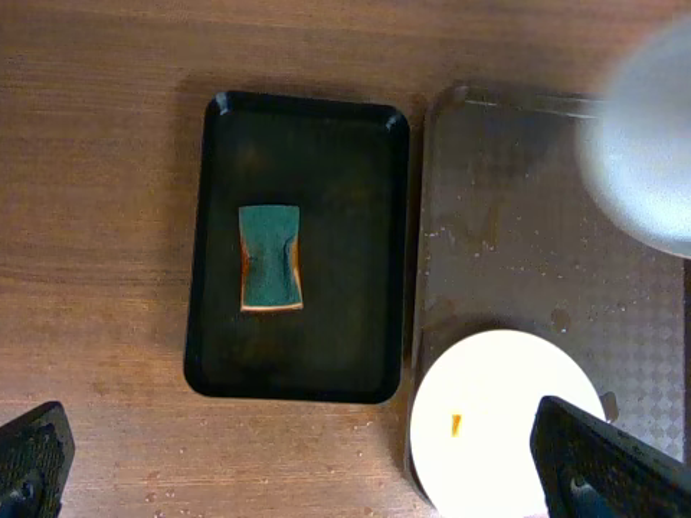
gripper too close to the green sponge. which way should it move sideways, left or right?
=> right
To get the green sponge to the black tray at x=311, y=153, which way does it have to go in the frame: down or up?
=> up
